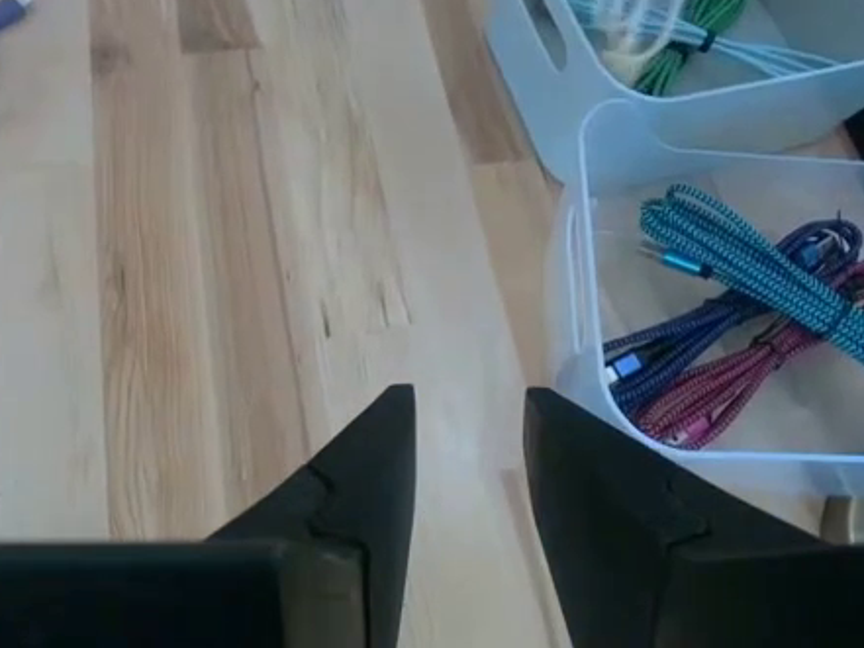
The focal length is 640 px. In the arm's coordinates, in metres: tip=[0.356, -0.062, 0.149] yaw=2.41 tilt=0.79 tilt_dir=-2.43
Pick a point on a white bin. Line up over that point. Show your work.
White bin: pixel (816, 12)
Going straight down, the gripper lands at: (389, 510)
Error right in the picture: about 0.232 m
Error up in the picture: about 0.264 m
Picture right, in the arm's axes = (cos(yaw), sin(yaw)) = (cos(2.41), sin(2.41)) = (-0.744, 0.668)
Picture up, in the arm's axes = (-sin(yaw), cos(yaw)) = (-0.668, -0.744)
Move = error right * picture right + error up * picture up = 0.232 * (-0.744, 0.668) + 0.264 * (-0.668, -0.744) = (-0.349, -0.041) m
Goal = tip + move = (0.356, -0.062) + (-0.349, -0.041) = (0.007, -0.103) m
Distance to move = sqrt((-0.349)^2 + (-0.041)^2) = 0.351 m
Already lined up (within 0.02 m)? 0.351 >= 0.02, so no
